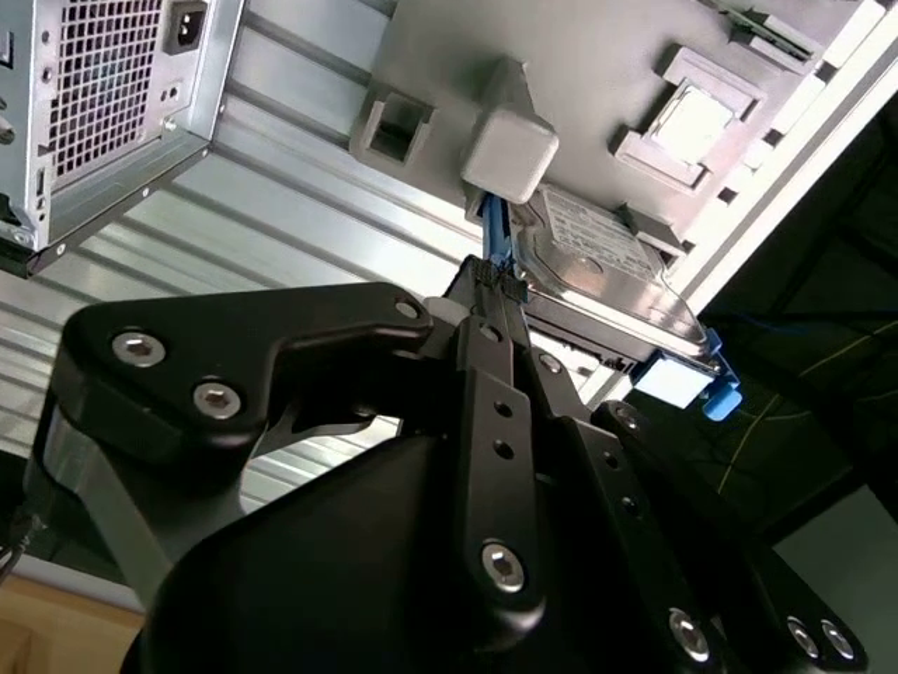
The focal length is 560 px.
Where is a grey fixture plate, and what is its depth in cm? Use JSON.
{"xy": [594, 55], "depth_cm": 30.0}
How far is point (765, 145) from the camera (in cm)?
32.7
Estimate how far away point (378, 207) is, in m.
0.363
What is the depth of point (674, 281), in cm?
38.1
